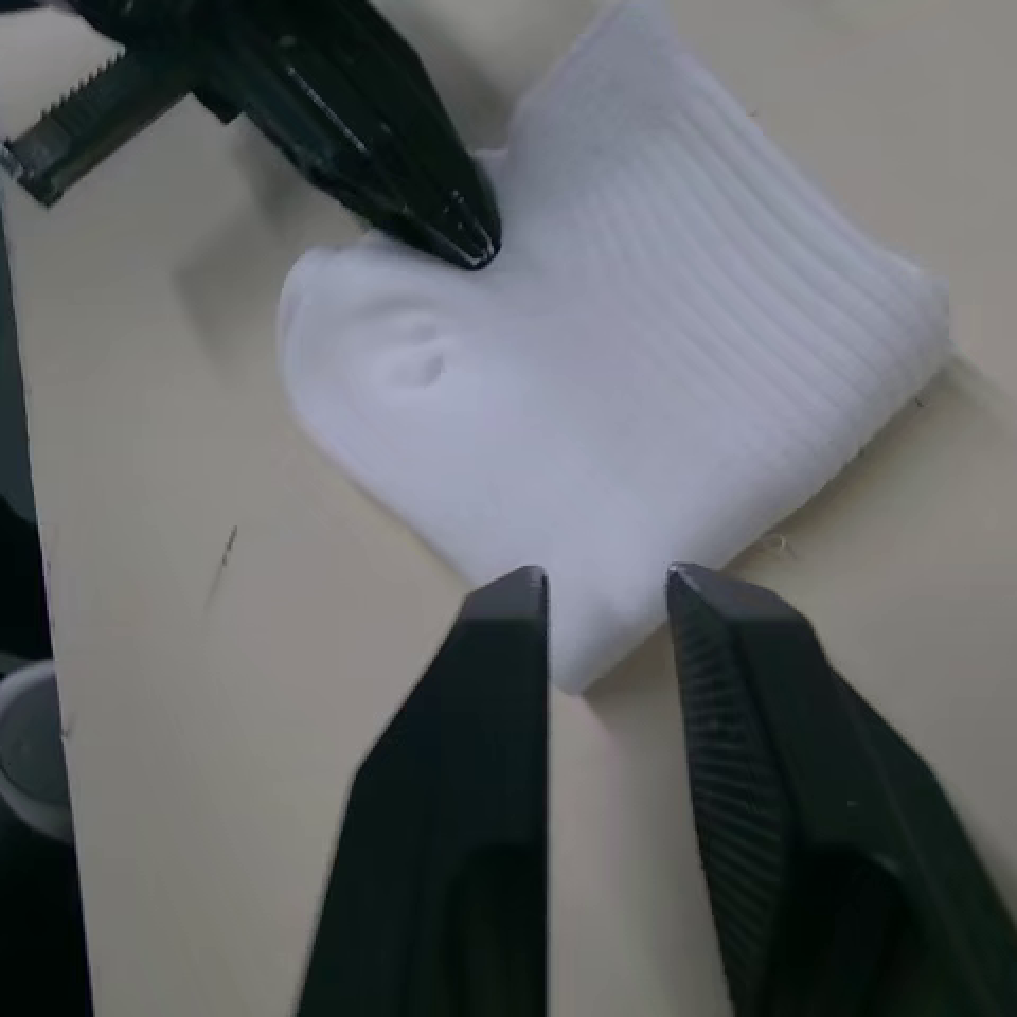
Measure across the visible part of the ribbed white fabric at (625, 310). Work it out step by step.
True size: about 8.9 cm
Edge pixels: (410, 524), (782, 156)
Size in pixels = sqrt((782 - 410)^2 + (524 - 156)^2) = 523 px
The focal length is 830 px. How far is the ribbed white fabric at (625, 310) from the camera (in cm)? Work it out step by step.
Distance = focal length * true size / size in pixels = 830 * 8.9 / 523 = 14.1 cm
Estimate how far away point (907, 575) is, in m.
0.120
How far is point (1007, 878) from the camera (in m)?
0.102
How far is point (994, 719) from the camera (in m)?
0.110
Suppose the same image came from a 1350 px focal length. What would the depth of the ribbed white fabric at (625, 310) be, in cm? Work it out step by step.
Distance = focal length * true size / size in pixels = 1350 * 8.9 / 523 = 23.0 cm
